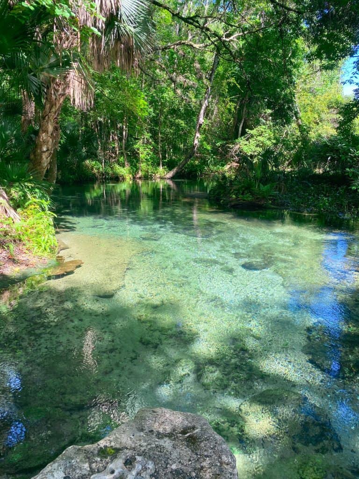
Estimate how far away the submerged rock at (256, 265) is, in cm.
450.4
